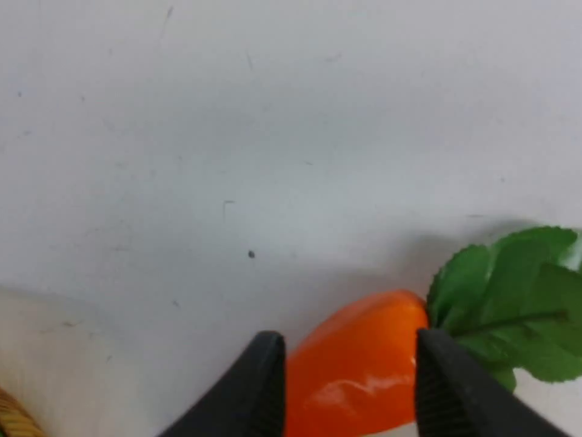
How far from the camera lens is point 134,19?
0.864 ft

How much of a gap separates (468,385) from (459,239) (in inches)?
3.75

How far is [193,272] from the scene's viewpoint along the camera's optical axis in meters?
0.24

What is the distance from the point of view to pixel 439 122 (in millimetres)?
182

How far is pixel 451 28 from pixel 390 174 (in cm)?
5.2

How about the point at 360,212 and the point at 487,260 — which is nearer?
the point at 487,260

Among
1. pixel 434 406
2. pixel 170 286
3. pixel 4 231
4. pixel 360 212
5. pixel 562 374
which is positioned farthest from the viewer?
pixel 4 231

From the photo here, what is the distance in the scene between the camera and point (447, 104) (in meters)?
0.18

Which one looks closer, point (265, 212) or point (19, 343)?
point (265, 212)

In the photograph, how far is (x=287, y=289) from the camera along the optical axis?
0.21 m

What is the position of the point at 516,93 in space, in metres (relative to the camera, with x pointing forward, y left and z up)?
(0.169, -0.071, 0.039)

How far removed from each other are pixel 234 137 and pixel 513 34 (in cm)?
11.3

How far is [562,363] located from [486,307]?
0.02 m

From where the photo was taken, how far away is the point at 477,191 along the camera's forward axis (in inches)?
6.86

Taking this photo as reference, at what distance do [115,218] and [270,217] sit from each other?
0.09 meters

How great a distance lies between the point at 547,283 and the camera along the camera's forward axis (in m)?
0.14

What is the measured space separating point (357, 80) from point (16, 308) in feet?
0.73

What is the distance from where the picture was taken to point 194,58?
9.56 inches

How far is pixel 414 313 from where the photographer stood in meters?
0.16

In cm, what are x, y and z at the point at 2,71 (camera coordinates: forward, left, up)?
(31.8, 15.8, 8.1)

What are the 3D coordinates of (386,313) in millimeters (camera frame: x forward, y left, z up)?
(164, -29, -29)

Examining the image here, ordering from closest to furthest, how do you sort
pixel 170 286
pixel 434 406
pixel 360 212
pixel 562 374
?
pixel 434 406 < pixel 562 374 < pixel 360 212 < pixel 170 286

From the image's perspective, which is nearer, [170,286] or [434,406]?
[434,406]
